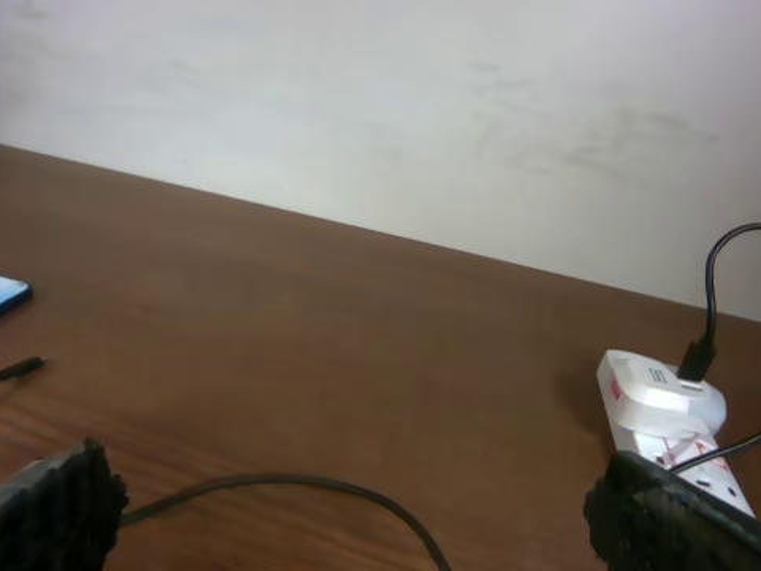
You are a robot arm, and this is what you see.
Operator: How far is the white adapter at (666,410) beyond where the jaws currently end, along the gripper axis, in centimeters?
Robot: approx. 19.6 centimeters
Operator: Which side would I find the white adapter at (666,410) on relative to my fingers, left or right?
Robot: right
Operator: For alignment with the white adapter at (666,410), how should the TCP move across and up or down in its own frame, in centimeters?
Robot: 19.7 centimeters to the right, 14.0 centimeters down
